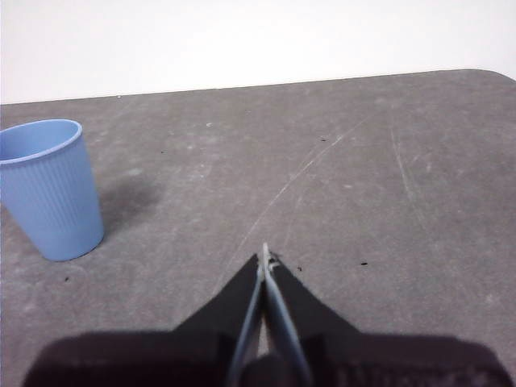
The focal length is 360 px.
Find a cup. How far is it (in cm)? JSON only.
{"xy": [47, 189], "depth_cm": 28.1}
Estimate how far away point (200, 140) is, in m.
0.519
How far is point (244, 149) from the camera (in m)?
0.483
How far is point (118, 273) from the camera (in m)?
0.304
